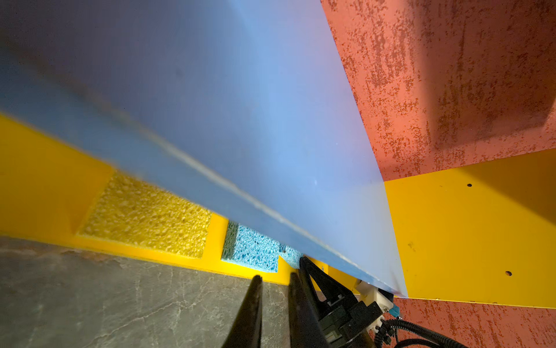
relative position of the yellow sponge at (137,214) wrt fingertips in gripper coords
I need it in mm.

Left 87 millimeters, up 10 millimeters and forward 37 millimeters

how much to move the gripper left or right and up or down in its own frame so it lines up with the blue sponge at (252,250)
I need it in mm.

Left 25 millimeters and down 71 millimeters

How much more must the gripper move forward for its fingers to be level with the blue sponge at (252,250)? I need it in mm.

84 millimeters

